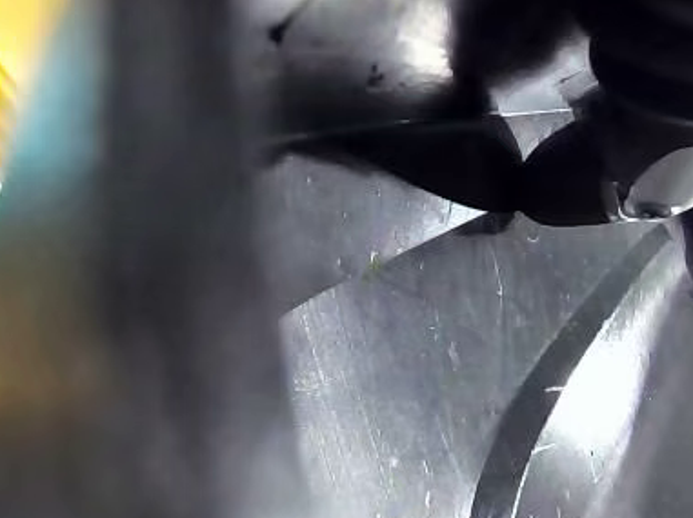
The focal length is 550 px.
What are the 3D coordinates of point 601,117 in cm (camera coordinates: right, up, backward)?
(4.7, 2.6, -9.9)

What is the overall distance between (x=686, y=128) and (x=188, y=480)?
100 millimetres

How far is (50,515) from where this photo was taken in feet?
0.287

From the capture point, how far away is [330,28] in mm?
104

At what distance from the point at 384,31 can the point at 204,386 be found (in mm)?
76

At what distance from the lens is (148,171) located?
10.4cm

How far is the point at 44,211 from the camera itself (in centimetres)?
9.8

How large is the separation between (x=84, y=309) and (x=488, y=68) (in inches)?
3.60

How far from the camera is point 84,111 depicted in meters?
0.099

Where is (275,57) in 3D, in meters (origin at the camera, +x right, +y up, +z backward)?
(-0.014, 0.040, -0.109)

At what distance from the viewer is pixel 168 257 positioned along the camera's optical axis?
10.6cm

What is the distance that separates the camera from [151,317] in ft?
0.334

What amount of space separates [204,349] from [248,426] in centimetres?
1.7

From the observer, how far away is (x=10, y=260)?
9.7 centimetres

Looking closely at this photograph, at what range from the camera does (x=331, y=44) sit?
0.108 m

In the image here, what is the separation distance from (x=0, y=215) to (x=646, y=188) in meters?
0.116

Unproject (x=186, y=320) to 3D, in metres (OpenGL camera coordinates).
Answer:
(-0.030, -0.012, -0.106)

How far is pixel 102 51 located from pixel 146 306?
0.146 feet
